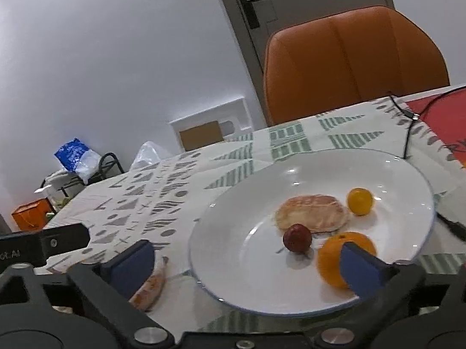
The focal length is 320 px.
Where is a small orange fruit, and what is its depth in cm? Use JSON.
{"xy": [360, 199], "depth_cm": 26.5}
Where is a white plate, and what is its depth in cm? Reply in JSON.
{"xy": [239, 258], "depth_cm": 27.7}
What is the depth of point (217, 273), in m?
0.243
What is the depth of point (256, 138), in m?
0.552
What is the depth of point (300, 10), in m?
1.514
